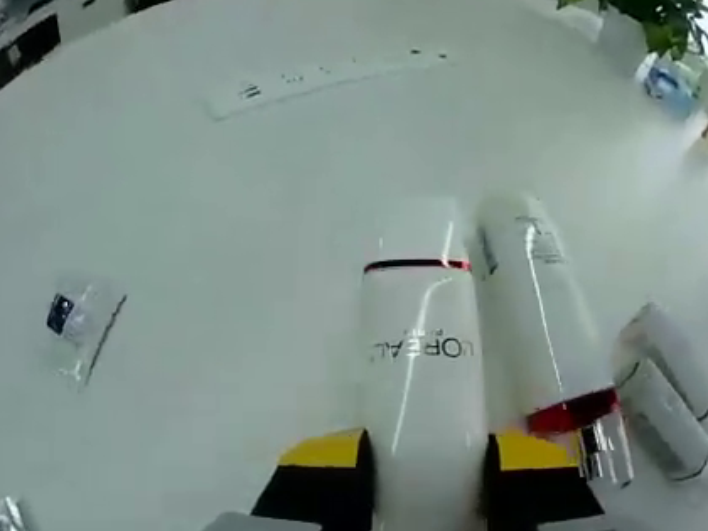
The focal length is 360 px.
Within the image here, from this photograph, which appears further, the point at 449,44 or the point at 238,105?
the point at 449,44

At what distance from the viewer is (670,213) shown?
0.253 meters

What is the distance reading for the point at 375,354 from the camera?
0.116 metres

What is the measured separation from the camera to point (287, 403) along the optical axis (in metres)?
0.152

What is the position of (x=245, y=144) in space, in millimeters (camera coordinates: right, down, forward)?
(-84, -89, 248)

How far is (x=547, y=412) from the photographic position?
12.5cm

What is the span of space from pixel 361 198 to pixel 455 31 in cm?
40.5

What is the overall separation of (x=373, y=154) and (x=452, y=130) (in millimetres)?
79

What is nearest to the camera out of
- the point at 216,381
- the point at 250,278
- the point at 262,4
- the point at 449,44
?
the point at 216,381

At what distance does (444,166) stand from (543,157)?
0.336 ft

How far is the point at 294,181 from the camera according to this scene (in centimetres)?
22.8

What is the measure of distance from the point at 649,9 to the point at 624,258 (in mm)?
711

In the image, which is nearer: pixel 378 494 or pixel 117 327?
pixel 378 494

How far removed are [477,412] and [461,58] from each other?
41.7cm

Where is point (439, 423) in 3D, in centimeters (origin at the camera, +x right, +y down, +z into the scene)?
(2.4, 4.7, 9.7)

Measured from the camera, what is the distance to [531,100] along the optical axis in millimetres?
332

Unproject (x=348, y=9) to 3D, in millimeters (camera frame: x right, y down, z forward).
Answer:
(-29, -401, 457)

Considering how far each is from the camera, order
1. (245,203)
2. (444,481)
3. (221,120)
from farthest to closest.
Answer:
(221,120) → (245,203) → (444,481)

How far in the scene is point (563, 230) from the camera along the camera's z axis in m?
0.222

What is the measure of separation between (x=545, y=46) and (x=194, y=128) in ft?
1.922

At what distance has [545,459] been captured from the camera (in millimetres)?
73

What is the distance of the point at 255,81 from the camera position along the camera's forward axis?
0.302 m

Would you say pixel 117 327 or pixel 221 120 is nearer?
pixel 117 327
